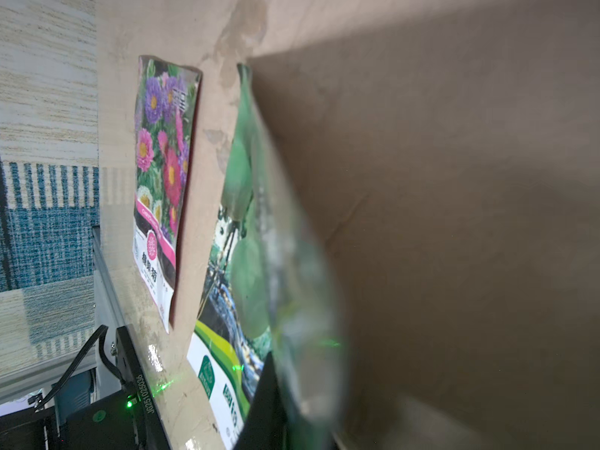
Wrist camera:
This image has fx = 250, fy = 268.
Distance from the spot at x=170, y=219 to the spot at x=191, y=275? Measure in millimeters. 42 millimeters
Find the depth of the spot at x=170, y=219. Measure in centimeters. 17.1 centimeters
